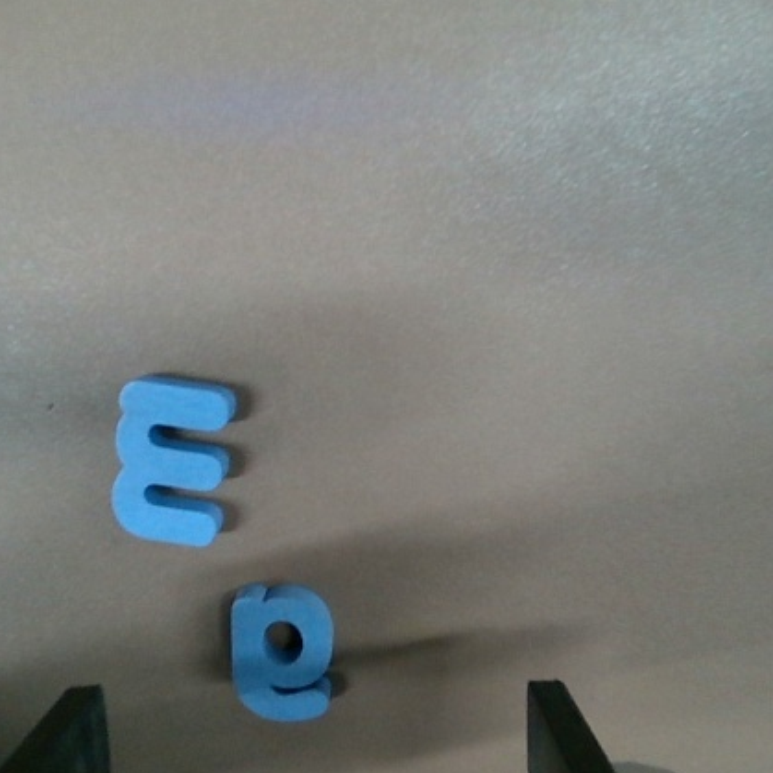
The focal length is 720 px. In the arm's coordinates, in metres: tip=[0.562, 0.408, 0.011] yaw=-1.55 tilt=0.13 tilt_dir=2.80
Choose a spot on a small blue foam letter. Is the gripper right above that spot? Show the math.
Small blue foam letter: pixel (281, 683)
Spot straight below the gripper: (320, 682)
Error right in the image ~ -0.009 m
Error up in the image ~ -0.001 m
Image right, in the arm's axes = (cos(yaw), sin(yaw)) = (cos(-1.55), sin(-1.55)) = (0.021, -1.000)
Image up, in the arm's axes = (-sin(yaw), cos(yaw)) = (1.000, 0.021)
Move = error right * image right + error up * image up = -0.009 * (0.021, -1.000) + (-0.001) * (1.000, 0.021) = (-0.001, 0.009) m
Target = tip + move = (0.562, 0.408) + (-0.001, 0.009) = (0.561, 0.417) m
Length of the move = sqrt((-0.001)**2 + 0.009**2) = 0.009 m
Lined up (within 0.02 m)? 0.009 < 0.02, so yes
